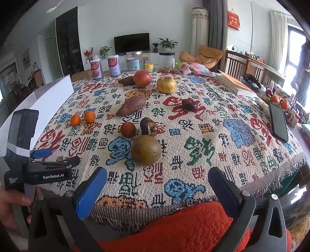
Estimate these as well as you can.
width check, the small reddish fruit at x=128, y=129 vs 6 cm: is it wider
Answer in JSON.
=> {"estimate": false}
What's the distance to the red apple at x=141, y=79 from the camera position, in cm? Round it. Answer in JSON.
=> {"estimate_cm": 40}
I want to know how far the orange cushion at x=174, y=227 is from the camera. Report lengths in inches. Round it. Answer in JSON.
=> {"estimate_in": 4}
